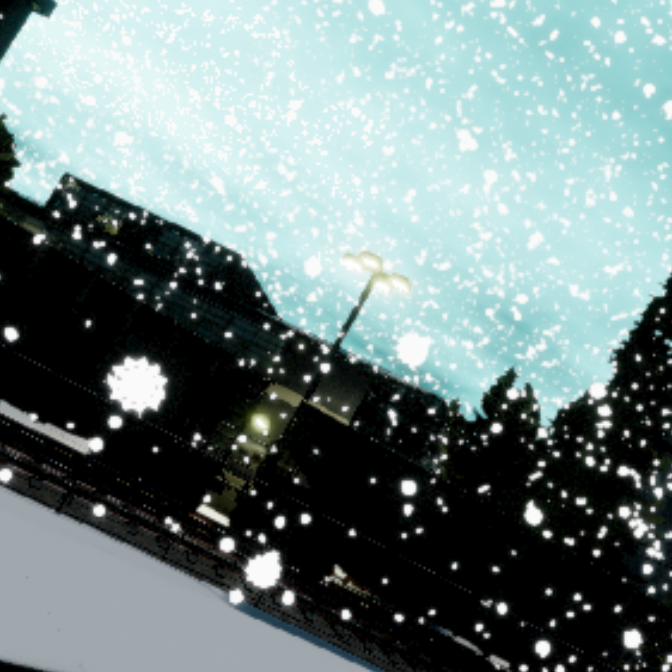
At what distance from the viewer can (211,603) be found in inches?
463

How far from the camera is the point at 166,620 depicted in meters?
9.42

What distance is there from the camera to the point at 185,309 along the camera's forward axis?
33067 millimetres

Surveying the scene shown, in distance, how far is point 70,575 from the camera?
30.5 feet

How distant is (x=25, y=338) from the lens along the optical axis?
1806cm

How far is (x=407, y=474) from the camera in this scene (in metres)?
20.5

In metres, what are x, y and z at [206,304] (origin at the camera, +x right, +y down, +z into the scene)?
(-5.23, -1.01, 32.88)

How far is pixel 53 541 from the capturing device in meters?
10.6

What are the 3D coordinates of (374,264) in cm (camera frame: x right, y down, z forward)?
(134, -211, 2524)

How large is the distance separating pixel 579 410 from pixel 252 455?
562 inches

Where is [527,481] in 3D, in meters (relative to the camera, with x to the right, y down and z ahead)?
(9.09, 7.01, 34.84)

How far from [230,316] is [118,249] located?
245 inches

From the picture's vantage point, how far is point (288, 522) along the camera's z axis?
66.1ft

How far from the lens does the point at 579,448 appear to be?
34.8m

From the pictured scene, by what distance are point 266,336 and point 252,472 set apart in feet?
18.5
